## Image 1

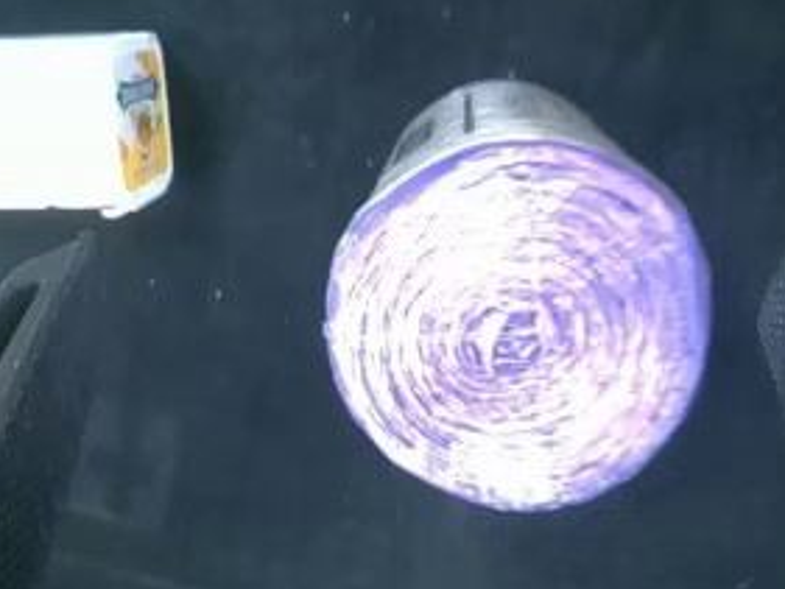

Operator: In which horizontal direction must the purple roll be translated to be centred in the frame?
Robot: left
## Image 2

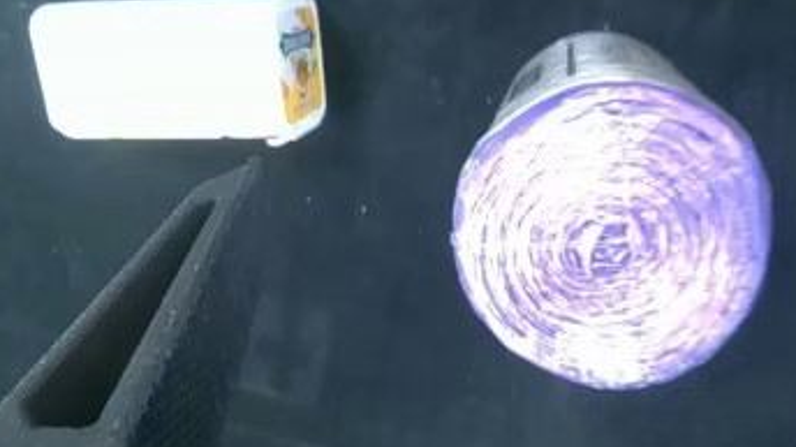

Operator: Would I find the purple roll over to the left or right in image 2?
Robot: right
